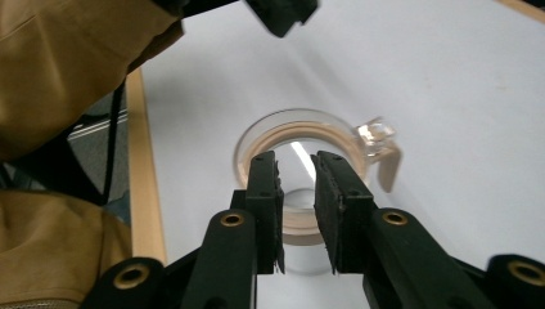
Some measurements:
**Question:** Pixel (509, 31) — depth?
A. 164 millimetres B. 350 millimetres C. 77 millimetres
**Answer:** B.

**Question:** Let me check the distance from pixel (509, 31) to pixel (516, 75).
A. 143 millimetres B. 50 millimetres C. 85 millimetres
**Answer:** C.

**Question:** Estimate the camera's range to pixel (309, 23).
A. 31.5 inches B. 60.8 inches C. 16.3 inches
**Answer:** C.

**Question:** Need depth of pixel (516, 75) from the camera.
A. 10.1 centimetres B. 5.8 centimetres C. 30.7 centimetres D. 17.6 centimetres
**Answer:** C.

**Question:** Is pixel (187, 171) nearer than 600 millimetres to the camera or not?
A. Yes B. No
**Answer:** A.

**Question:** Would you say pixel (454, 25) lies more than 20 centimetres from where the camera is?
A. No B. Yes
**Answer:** B.

